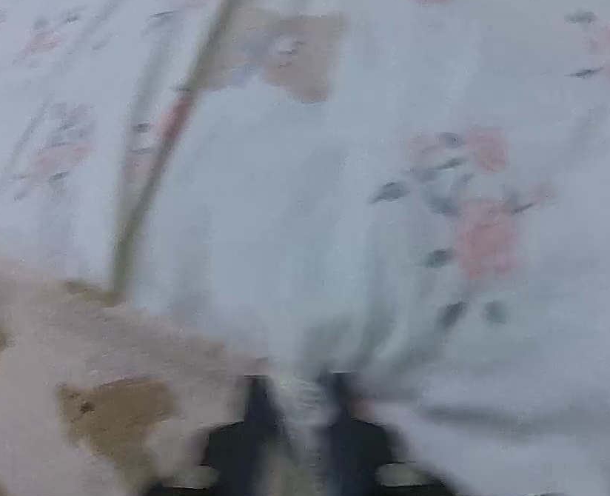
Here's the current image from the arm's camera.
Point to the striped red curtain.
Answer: I can't see the striped red curtain here.
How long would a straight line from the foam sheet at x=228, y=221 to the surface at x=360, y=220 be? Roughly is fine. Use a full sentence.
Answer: I'd need a view that shows the foam sheet, and this one doesn't.
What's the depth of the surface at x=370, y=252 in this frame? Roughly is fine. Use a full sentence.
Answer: The surface at x=370, y=252 lies at roughly 14 cm from the camera.
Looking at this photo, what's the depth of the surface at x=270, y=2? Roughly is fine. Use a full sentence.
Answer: The picture puts the surface at x=270, y=2 at a depth of 19 cm.
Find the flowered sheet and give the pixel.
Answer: x=464, y=152
